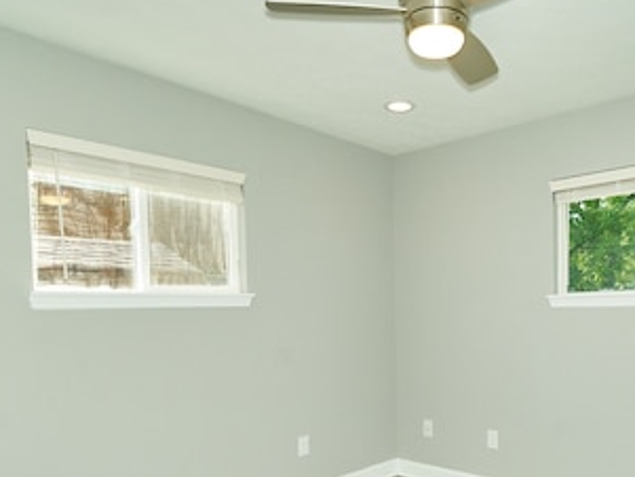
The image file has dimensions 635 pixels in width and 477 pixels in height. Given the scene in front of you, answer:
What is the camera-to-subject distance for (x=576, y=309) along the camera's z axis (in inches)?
121

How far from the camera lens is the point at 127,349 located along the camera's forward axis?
2.90 m

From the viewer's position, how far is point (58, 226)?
2838 millimetres

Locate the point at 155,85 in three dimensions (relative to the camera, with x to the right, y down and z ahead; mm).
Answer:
(-784, -746, 3162)

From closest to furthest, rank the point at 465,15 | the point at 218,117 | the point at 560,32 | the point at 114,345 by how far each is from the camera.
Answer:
the point at 465,15
the point at 560,32
the point at 114,345
the point at 218,117

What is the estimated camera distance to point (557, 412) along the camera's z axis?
10.1ft

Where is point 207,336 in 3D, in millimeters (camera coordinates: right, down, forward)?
(-584, 567, 3178)

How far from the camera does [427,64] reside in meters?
2.70

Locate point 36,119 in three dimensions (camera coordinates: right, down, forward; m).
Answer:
(-1.19, -0.49, 2.80)

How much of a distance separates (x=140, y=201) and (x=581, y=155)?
2468mm

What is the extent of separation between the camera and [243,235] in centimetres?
340

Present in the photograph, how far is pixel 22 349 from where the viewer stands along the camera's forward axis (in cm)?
261

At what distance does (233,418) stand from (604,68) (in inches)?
107

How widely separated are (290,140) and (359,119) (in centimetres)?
47

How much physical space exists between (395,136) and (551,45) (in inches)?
58.1

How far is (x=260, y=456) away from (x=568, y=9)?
2.81m

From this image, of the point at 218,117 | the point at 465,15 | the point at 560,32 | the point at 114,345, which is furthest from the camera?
the point at 218,117

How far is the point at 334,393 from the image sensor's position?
3.72 m

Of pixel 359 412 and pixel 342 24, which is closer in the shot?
pixel 342 24

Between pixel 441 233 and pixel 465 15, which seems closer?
pixel 465 15

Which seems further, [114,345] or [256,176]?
[256,176]

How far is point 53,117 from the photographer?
2.84m

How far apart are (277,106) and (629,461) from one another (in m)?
2.87
